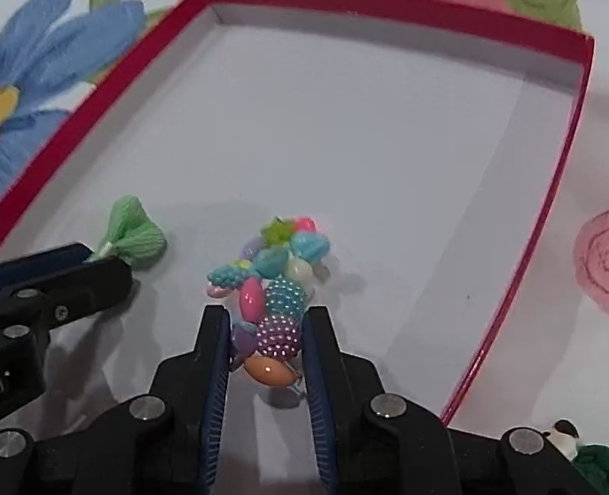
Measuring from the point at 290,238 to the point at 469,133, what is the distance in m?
0.08

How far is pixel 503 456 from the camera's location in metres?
0.07

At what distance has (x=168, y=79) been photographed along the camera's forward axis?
0.23 meters

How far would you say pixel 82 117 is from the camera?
211 millimetres

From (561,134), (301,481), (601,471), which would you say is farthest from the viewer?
(561,134)

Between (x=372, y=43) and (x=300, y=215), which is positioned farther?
(x=372, y=43)

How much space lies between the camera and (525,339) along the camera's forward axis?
12.5cm

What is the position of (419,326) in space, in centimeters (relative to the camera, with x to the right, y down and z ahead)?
(3.5, 2.4, 13.7)

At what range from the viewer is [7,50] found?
299 mm

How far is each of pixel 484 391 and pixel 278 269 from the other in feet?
0.24

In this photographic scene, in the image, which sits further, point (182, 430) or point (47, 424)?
point (47, 424)

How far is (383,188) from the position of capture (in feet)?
0.54

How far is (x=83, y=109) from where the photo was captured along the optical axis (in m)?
0.21

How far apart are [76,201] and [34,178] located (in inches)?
1.01

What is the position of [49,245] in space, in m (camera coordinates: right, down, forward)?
(-0.124, 0.001, 0.202)

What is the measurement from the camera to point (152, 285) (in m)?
0.17

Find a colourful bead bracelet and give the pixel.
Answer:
(274, 279)

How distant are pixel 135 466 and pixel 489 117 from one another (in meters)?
0.16
